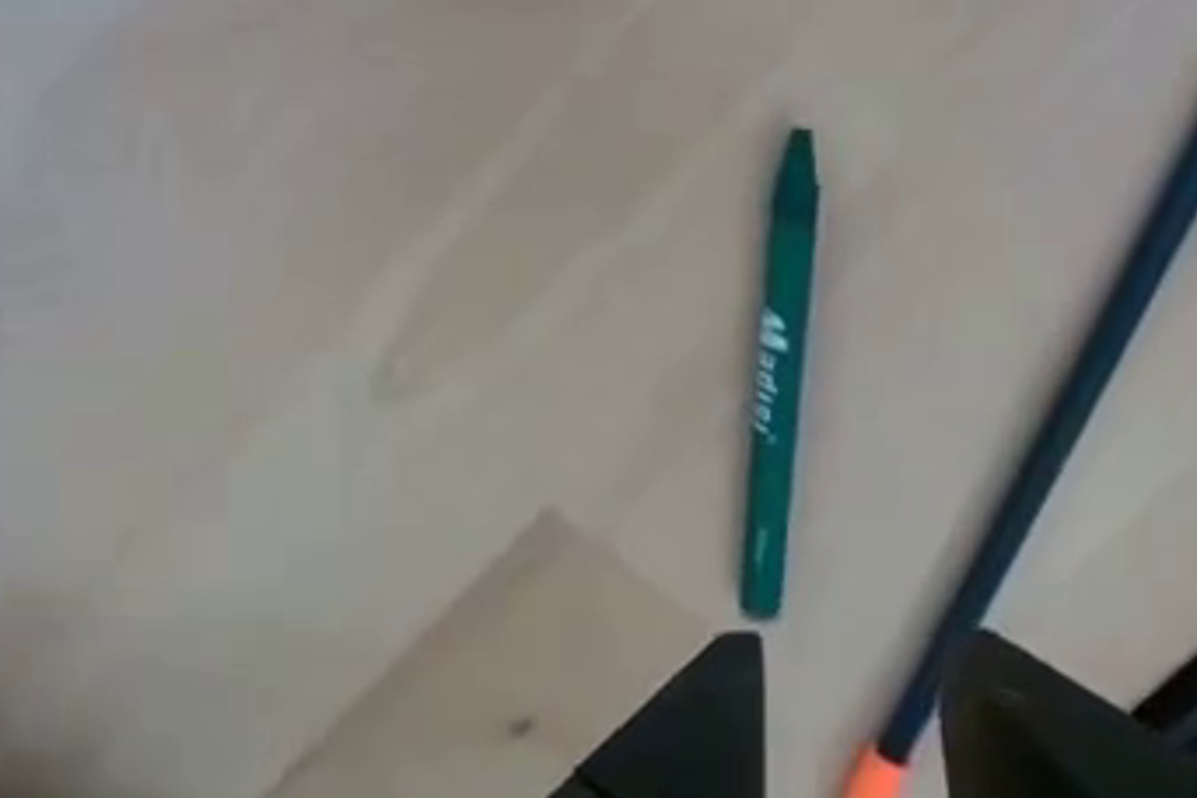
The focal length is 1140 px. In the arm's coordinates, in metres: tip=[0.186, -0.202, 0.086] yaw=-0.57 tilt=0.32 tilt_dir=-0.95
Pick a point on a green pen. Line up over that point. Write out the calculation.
Green pen: pixel (775, 379)
Going straight down, the gripper lands at: (636, 362)
Offset right in the image ≈ 0.024 m
Offset up in the image ≈ -0.004 m
Image right, in the arm's axes = (cos(yaw), sin(yaw)) = (cos(-0.57), sin(-0.57)) = (0.842, -0.540)
Image up, in the arm's axes = (-sin(yaw), cos(yaw)) = (0.540, 0.842)
Move = offset right × image right + offset up × image up = 0.024 × (0.842, -0.540) + (-0.004) × (0.540, 0.842) = (0.018, -0.016) m
Goal = tip + move = (0.186, -0.202) + (0.018, -0.016) = (0.204, -0.218) m
Length of the move = √(0.018² + (-0.016)²) = 0.024 m
Already lined up (within 0.02 m)? 0.024 ≥ 0.02, so no
